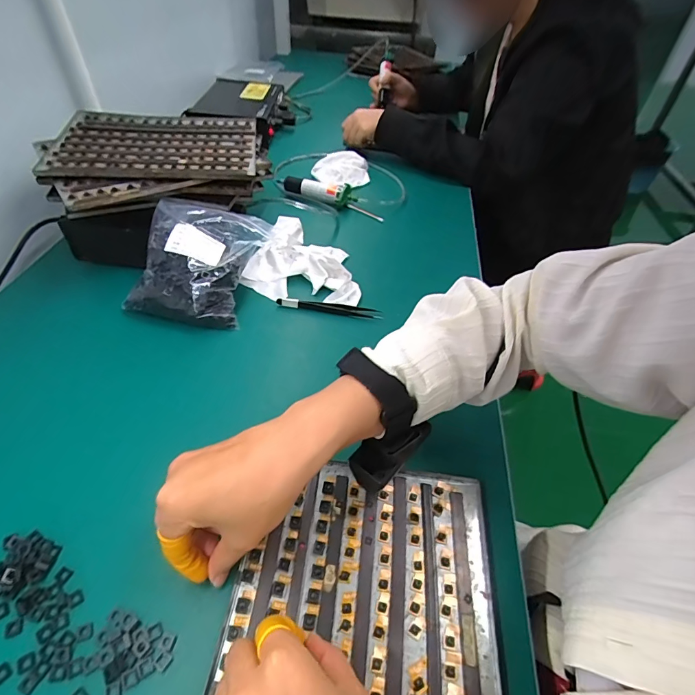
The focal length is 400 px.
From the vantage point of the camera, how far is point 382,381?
0.272 m

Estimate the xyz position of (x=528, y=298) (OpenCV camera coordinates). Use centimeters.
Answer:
(13.4, -3.6, 29.9)

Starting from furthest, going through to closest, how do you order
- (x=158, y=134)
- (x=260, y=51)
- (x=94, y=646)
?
(x=260, y=51) → (x=158, y=134) → (x=94, y=646)

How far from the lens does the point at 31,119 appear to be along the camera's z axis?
0.614 metres

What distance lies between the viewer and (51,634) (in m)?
0.264

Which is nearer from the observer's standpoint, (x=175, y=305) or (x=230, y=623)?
(x=230, y=623)

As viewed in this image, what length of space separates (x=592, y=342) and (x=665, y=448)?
7.7 cm

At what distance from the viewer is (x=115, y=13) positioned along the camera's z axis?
4.389 ft

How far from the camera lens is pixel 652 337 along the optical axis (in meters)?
0.237

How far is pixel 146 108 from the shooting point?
1.575 metres

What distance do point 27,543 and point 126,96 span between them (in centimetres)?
177.3

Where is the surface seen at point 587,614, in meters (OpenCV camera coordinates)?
(0.123, 0.136, 0.206)

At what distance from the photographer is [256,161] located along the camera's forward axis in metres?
0.547

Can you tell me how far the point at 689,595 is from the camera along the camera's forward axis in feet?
0.564

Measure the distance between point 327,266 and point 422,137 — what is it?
38.4 cm

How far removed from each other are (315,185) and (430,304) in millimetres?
429

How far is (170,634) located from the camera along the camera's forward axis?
26.6 cm

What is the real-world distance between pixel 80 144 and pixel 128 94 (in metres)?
1.332

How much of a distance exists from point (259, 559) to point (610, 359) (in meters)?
0.283

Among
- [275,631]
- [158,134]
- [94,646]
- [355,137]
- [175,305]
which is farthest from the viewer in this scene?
[355,137]

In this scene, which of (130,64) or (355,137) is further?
(130,64)

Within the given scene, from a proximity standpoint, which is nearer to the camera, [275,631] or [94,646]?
[275,631]

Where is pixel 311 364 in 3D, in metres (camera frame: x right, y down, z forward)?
(-0.039, 0.018, 0.433)
